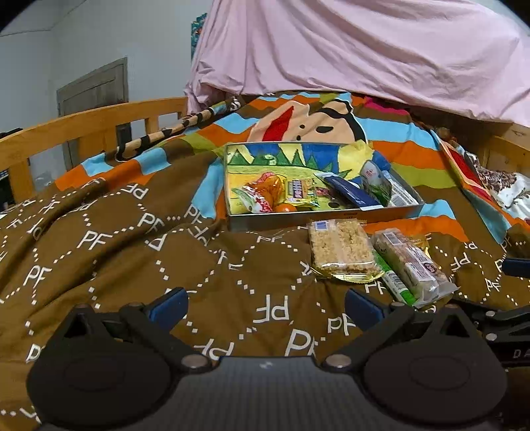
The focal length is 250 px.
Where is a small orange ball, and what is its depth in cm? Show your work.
Position in the image: (284, 207)
Edges: (274, 207), (295, 207)
Apparent size = 295 - 274 = 21 px
Actual size ≈ 3.2 cm
Depth = focal length * actual size / apparent size = 250 * 3.2 / 21 = 38.1 cm
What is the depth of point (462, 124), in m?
0.650
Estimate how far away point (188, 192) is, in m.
0.339
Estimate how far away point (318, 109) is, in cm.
61.7
